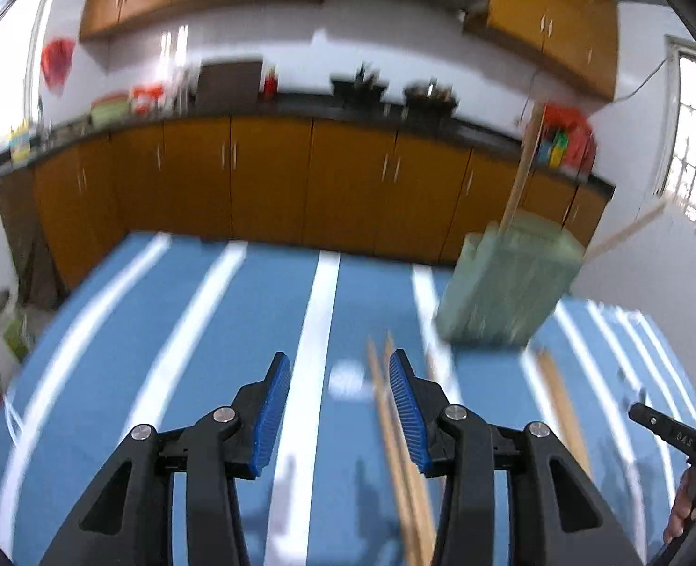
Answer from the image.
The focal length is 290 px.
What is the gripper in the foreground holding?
Nothing
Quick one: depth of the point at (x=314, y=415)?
224 millimetres
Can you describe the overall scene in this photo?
A black two-fingered gripper with blue pads reaches over a surface covered in blue and white stripes, where a pale green container and some wooden sticks sit. Behind it is a kitchen with brown cabinets, a dark countertop with various items on it, and bright windows at the sides.
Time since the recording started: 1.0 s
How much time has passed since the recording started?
1.0 s
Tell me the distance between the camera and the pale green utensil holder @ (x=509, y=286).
248 millimetres
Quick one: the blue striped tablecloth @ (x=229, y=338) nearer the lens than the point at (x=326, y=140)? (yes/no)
yes
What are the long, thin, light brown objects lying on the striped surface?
Wooden sticks, possibly chopsticks
